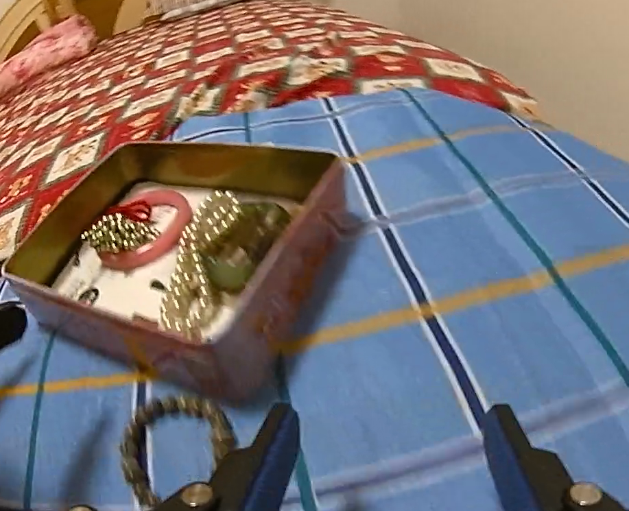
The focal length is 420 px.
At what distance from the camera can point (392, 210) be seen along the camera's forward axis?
0.880ft

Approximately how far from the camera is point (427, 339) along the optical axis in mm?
191

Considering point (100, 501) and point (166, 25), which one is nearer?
point (100, 501)

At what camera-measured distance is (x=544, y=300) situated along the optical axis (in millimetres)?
191

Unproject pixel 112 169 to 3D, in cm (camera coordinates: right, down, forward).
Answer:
(-16.6, -7.3, 31.2)

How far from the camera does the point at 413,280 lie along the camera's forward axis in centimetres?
22.0

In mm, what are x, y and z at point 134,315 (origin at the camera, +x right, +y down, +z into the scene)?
(-110, 33, 236)

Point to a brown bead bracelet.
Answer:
(171, 435)

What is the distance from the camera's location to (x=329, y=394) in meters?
0.180

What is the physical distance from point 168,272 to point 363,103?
23.6 cm

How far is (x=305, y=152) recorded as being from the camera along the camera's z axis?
25.7cm

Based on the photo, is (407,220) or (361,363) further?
(407,220)

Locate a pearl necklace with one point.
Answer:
[190,285]

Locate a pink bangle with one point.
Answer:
(175,236)

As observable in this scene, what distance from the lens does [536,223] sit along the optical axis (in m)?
0.230

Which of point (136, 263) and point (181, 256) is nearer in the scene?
point (181, 256)

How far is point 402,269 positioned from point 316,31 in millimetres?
736

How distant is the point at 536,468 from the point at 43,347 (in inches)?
10.99

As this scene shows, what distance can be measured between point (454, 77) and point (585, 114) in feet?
3.270

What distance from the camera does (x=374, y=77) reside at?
0.480 meters

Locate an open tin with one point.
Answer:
[260, 311]
